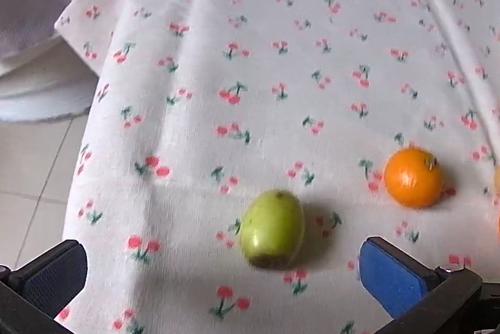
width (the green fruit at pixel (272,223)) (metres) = 0.027
